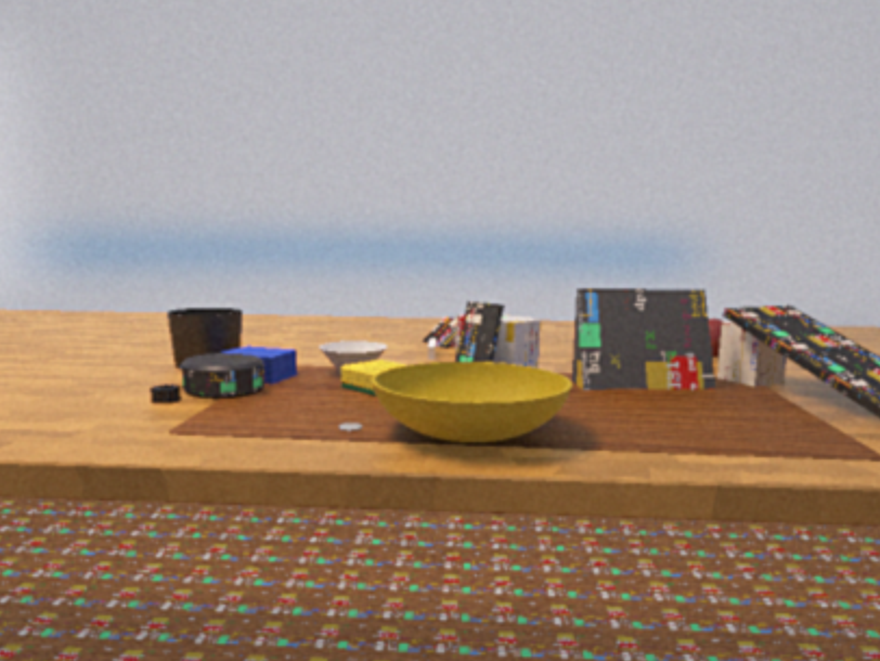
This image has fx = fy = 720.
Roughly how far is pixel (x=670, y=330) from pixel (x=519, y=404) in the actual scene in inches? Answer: around 14.1 inches
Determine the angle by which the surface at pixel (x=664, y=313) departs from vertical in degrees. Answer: around 23 deg
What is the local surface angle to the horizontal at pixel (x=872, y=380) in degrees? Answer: around 20 deg
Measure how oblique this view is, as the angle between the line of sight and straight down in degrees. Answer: around 82 deg
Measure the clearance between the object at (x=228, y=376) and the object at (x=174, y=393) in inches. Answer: around 0.3 inches
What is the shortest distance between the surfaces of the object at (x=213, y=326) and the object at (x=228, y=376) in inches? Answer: around 3.1 inches
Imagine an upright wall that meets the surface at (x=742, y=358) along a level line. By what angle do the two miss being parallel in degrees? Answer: around 0 deg
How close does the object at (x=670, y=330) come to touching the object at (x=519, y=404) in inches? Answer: around 5.5 inches
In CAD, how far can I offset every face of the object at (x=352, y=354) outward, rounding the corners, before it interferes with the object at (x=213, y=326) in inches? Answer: around 4.5 inches
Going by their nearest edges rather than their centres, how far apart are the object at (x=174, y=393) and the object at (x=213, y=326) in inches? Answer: around 5.6 inches
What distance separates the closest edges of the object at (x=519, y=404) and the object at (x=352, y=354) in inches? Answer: around 6.1 inches
